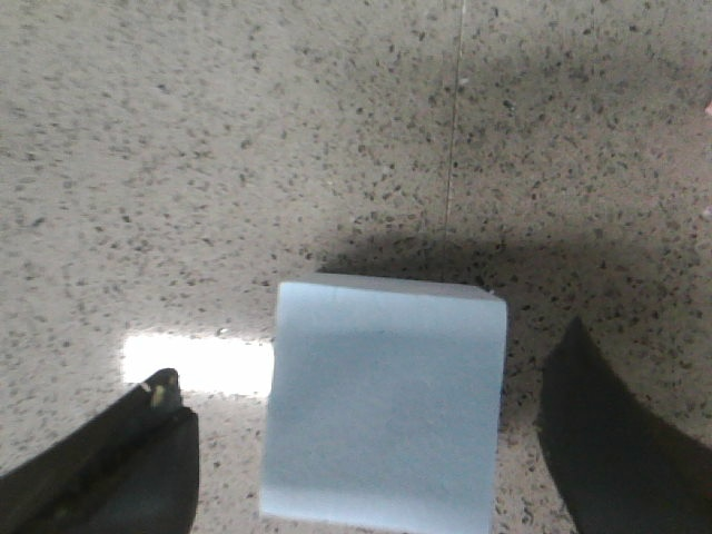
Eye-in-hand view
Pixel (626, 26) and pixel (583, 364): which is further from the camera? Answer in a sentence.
Pixel (626, 26) sits farther back.
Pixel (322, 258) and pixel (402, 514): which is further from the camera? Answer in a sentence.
Pixel (322, 258) sits farther back.
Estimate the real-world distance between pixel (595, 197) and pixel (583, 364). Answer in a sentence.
They're about 10.3 cm apart.
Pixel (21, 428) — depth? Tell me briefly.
Maybe 20.5 cm.
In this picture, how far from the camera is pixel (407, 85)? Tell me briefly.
19.9 cm.
